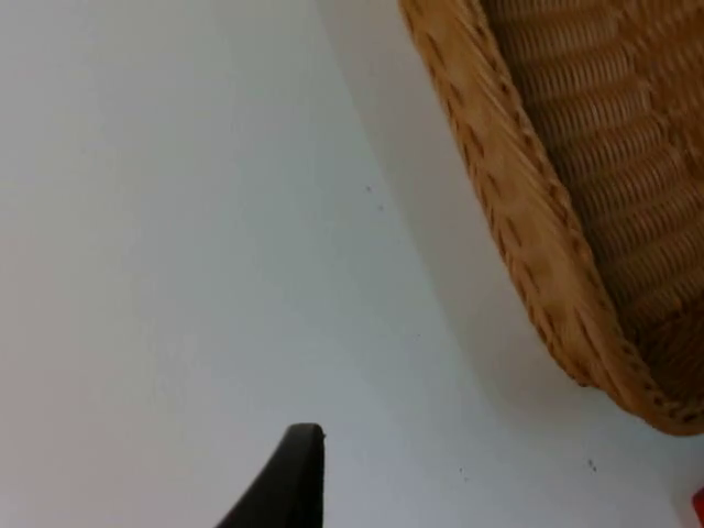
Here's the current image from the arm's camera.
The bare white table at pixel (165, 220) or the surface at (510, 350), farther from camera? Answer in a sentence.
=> The surface at (510, 350) sits farther back.
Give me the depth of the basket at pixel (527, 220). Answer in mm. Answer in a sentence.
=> Its depth is about 298 millimeters.
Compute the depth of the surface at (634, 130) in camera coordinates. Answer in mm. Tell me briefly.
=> Close to 384 millimeters.
